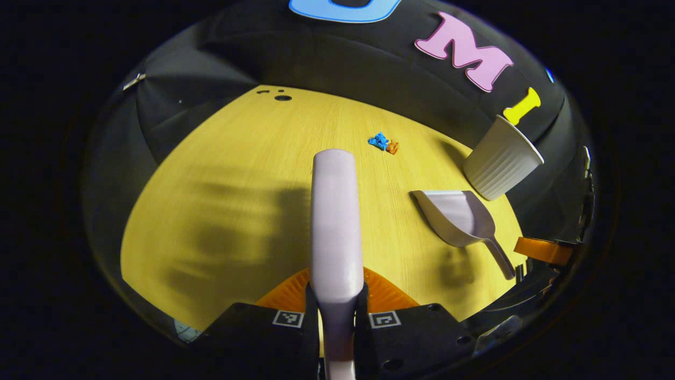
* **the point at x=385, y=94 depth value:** 50 cm
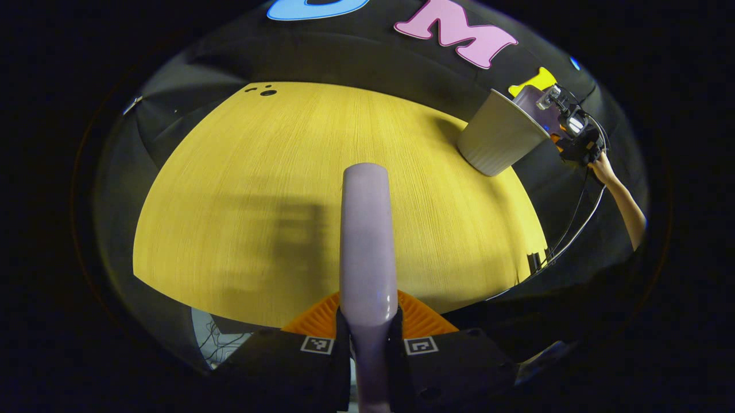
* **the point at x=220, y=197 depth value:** 23 cm
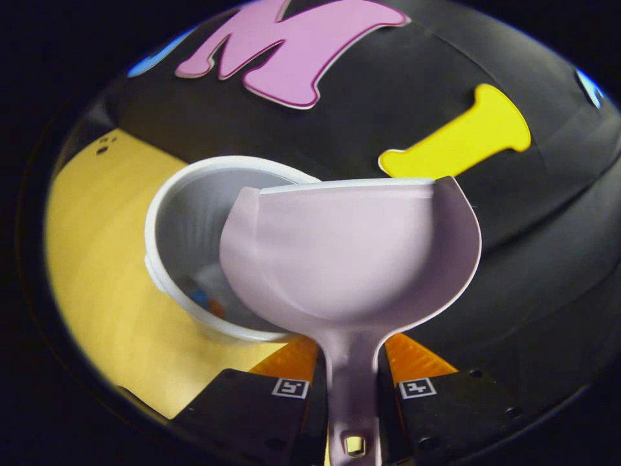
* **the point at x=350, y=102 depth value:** 25 cm
